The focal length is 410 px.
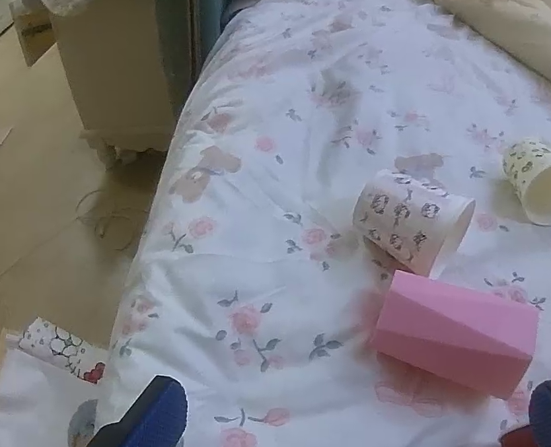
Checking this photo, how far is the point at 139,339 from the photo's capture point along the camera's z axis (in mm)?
245

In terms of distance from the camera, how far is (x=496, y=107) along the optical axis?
44.9 centimetres

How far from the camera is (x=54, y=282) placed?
0.84 m

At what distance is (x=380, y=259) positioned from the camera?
29.6cm

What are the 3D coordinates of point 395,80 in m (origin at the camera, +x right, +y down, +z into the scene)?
(0.139, -0.178, 0.462)

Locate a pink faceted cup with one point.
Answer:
[454, 330]

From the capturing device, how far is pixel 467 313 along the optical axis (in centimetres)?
21.2

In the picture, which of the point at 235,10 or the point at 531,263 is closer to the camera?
the point at 531,263

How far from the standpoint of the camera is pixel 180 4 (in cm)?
44.6

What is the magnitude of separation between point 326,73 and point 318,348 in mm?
328

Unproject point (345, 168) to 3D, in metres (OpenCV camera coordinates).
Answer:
(0.061, -0.050, 0.359)

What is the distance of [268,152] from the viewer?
0.35 meters

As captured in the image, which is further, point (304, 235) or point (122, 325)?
point (304, 235)

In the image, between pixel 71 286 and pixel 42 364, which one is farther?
pixel 71 286

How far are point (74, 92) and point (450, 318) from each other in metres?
0.94

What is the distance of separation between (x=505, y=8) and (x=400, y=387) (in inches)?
24.86

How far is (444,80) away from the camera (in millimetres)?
473

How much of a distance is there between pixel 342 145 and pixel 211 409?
0.857 ft
